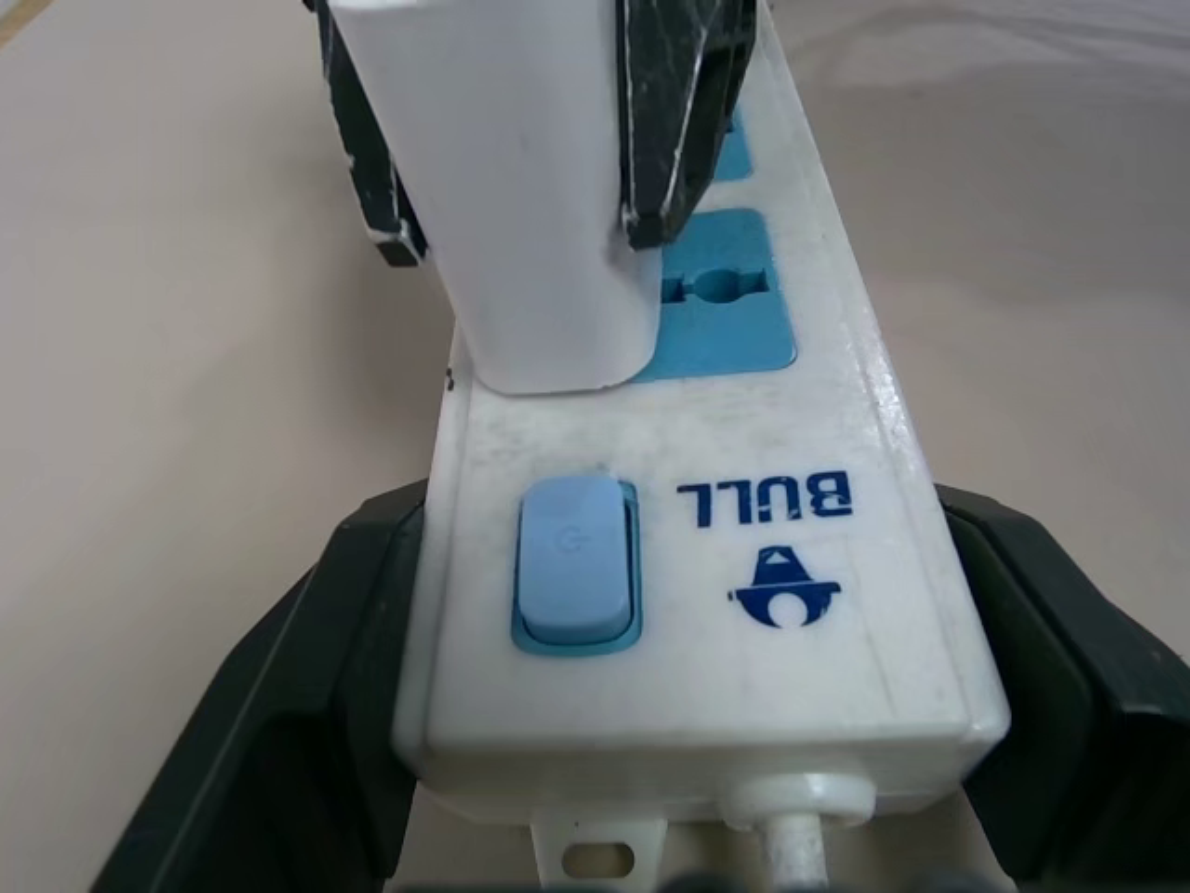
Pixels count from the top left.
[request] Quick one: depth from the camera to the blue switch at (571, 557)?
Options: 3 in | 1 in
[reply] 3 in
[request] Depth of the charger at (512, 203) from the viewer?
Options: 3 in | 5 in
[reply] 3 in
